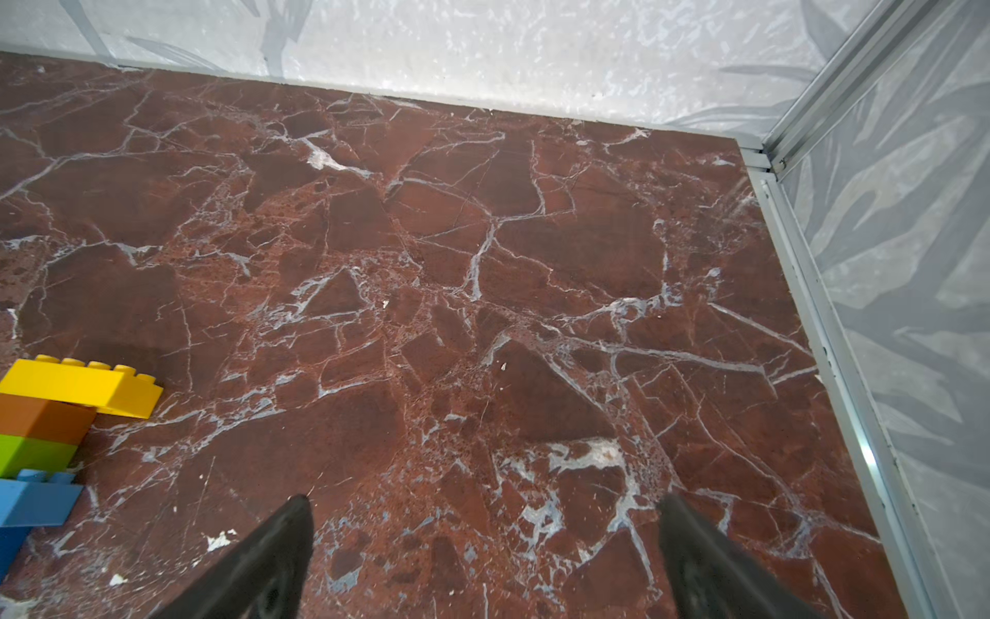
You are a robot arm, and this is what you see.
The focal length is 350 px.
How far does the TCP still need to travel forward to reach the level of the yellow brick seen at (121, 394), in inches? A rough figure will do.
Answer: 4
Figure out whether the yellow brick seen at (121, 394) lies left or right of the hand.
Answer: left
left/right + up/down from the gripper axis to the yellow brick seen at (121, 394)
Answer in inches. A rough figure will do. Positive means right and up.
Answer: (-9, -2)
